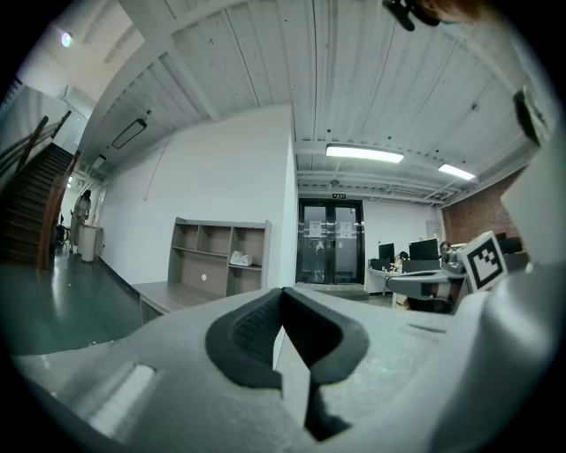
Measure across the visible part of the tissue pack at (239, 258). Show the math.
Real span ≈ 15.4 cm
Opposite edges: (230, 256), (251, 262)
Apparent span = √((251 − 230)² + (262 − 256)²) = 22 px
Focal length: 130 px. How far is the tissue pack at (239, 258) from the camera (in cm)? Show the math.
Depth = focal length × real span / apparent span = 130 × 15.4 / 22 = 91.0 cm
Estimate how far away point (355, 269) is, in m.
3.28
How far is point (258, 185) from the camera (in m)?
1.10
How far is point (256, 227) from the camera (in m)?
0.90
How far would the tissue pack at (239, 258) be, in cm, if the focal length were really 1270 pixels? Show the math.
Depth = focal length × real span / apparent span = 1270 × 15.4 / 22 = 889.0 cm
